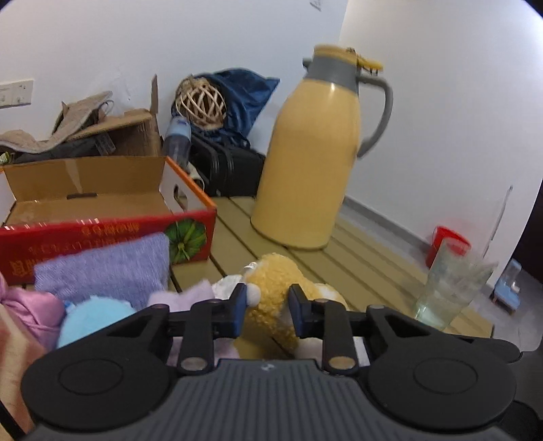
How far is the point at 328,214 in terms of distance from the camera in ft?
1.24

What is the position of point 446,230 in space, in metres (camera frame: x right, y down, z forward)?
(1.372, 0.017, 1.624)

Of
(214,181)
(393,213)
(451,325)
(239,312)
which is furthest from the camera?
(393,213)

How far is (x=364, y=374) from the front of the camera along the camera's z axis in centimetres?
5.6

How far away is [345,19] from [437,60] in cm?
102.7

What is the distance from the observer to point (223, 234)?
1.209 feet

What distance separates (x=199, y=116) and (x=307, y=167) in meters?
0.61

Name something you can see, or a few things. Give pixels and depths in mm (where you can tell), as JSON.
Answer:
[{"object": "thermos", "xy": [312, 163], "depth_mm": 333}, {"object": "glass", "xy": [448, 288]}, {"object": "red box", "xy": [102, 237], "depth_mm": 202}]

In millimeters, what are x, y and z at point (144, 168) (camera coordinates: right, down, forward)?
(-220, -106, 399)

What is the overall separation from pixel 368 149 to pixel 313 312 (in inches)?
11.57

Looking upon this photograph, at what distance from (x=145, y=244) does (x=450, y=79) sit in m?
2.26

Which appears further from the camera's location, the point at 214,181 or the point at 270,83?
the point at 270,83

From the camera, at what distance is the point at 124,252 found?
0.646 feet

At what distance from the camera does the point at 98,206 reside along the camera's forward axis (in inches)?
13.23

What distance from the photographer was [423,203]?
1.74 meters

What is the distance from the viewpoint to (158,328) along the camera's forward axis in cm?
7.9

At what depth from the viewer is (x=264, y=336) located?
0.22 meters

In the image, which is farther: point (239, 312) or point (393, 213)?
point (393, 213)
